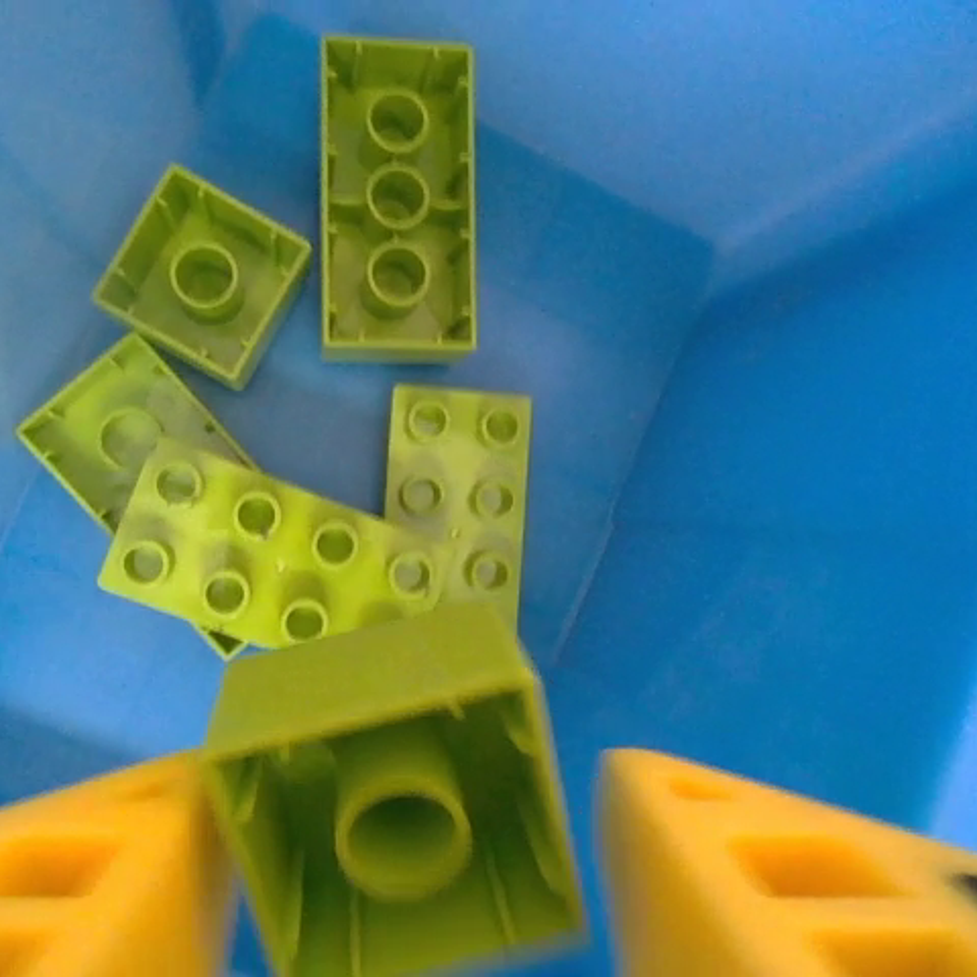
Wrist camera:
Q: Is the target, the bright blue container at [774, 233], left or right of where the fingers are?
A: right
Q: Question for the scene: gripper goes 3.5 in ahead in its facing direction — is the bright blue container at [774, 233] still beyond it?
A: yes
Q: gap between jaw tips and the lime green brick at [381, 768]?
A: about 16 mm
